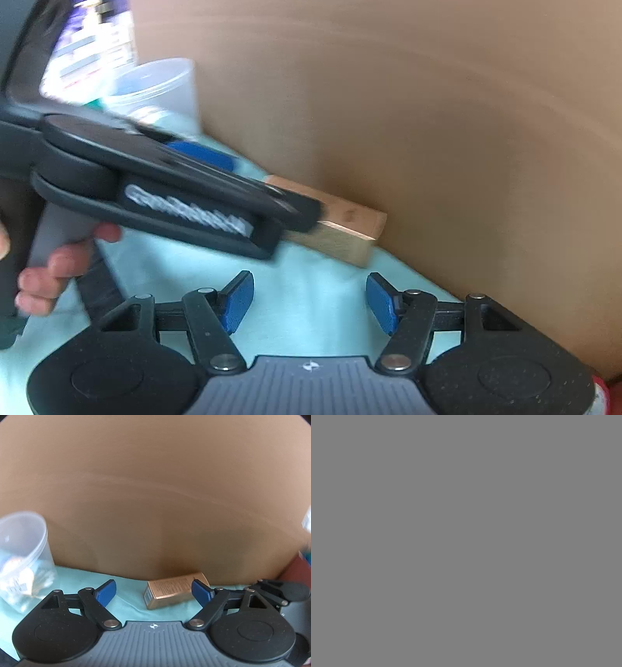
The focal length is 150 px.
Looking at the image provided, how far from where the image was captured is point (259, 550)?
21.1 centimetres

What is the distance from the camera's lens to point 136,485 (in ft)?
0.495

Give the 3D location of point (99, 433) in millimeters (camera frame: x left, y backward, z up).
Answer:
(58, -110, 121)

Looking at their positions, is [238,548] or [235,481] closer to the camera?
[235,481]

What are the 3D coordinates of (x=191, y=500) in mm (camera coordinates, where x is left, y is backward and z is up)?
(-43, -159, 56)

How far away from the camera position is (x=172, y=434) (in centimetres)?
11.6

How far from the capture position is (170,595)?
0.169m

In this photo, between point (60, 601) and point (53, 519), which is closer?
point (60, 601)

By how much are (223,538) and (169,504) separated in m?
0.094

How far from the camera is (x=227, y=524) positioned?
176 mm

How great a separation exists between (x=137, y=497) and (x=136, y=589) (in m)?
0.124

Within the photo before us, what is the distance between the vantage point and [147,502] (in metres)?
0.162

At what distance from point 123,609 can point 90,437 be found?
207 mm

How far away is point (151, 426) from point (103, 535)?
14.5 centimetres

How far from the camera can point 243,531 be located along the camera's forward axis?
0.182 m

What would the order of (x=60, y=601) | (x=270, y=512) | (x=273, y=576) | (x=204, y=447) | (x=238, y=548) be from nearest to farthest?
1. (x=60, y=601)
2. (x=204, y=447)
3. (x=270, y=512)
4. (x=238, y=548)
5. (x=273, y=576)

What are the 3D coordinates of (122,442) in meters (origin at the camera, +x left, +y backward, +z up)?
(0.033, -0.120, 0.110)

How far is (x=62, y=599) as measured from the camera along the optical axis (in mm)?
75

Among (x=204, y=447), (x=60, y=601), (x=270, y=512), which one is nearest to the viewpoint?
(x=60, y=601)

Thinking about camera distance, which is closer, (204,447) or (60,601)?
(60,601)

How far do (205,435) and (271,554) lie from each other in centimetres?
24.7

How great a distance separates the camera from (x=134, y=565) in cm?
21.4

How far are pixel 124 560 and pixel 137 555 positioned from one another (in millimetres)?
22
